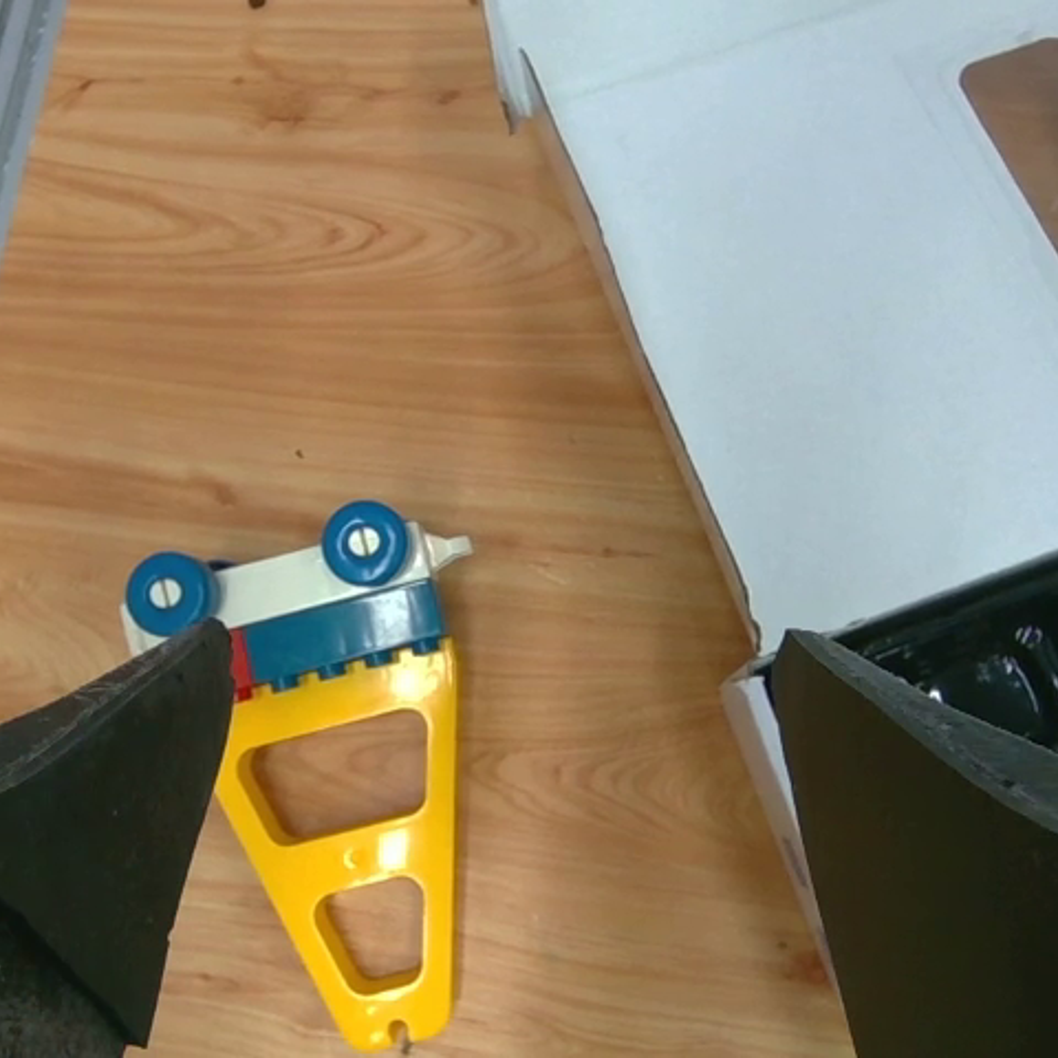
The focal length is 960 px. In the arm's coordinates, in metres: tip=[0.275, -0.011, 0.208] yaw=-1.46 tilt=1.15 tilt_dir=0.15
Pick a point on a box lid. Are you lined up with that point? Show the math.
Box lid: at (924, 439)
Where the gripper would land, going straight down: (542, 731)
Error right in the image ≈ 0.120 m
Error up in the image ≈ 0.086 m
Image right, in the arm's axes = (cos(yaw), sin(yaw)) = (cos(-1.46), sin(-1.46)) = (0.111, -0.994)
Image up, in the arm's axes = (-sin(yaw), cos(yaw)) = (0.994, 0.111)
Move = error right × image right + error up × image up = 0.120 × (0.111, -0.994) + 0.086 × (0.994, 0.111) = (0.099, -0.110) m
Goal = tip + move = (0.275, -0.011) + (0.099, -0.110) = (0.374, -0.121) m
Length of the move = √(0.099² + (-0.110)²) = 0.148 m
Lined up (within 0.02 m)? 0.148 ≥ 0.02, so no
